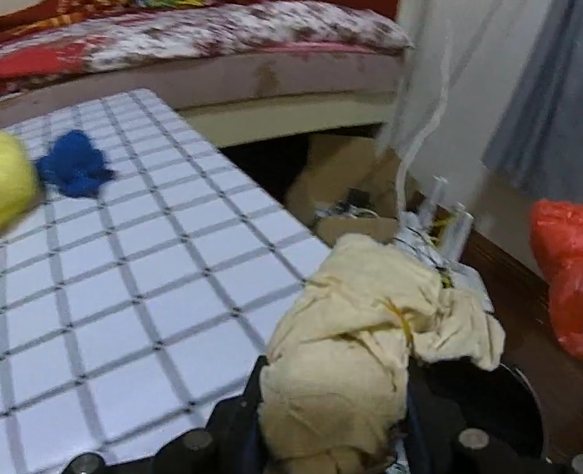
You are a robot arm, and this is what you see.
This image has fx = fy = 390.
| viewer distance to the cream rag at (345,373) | 9cm |
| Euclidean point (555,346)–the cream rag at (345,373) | 93cm |
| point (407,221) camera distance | 105cm |
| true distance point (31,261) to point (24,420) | 13cm |
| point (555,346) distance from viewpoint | 74cm |
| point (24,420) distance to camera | 14cm |
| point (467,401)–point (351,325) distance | 49cm |
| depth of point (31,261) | 23cm |
